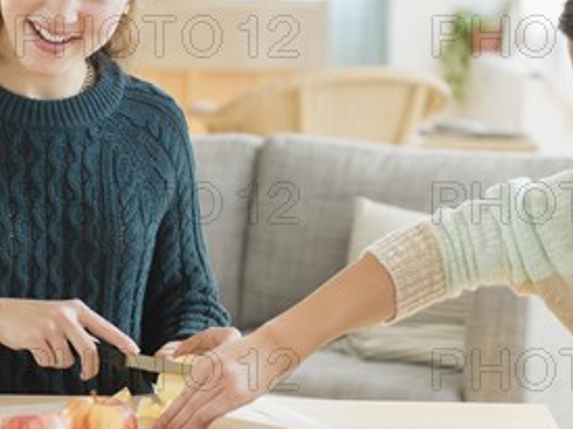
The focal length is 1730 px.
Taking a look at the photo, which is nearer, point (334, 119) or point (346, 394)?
point (346, 394)

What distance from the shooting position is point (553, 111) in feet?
22.9

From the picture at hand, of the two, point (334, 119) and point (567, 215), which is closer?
point (567, 215)

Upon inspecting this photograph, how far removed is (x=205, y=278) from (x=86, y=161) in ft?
0.77

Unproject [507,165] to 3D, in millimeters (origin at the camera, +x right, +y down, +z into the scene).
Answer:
(480, -106, 3797)

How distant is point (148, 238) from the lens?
2.28m

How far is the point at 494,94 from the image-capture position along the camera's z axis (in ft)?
25.0

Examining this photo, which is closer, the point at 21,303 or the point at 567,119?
the point at 21,303

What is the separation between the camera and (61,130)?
7.33 feet

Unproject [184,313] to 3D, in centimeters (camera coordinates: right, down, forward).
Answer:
(-14, 13, 230)

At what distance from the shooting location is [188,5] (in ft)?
22.4

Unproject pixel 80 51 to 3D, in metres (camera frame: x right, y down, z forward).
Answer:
(-0.26, -0.21, 2.19)

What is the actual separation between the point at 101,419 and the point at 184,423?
0.45 feet

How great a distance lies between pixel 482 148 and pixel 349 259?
1.84 metres

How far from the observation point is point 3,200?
219cm

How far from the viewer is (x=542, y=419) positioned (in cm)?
200

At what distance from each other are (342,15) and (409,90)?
3227 mm

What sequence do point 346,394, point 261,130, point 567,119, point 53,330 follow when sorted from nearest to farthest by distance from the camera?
point 53,330 → point 346,394 → point 261,130 → point 567,119

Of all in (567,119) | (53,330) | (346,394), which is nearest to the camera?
(53,330)

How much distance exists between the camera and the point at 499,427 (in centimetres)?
195

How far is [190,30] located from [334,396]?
3.41 metres

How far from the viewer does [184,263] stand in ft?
7.63

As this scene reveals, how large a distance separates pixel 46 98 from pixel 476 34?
572 centimetres
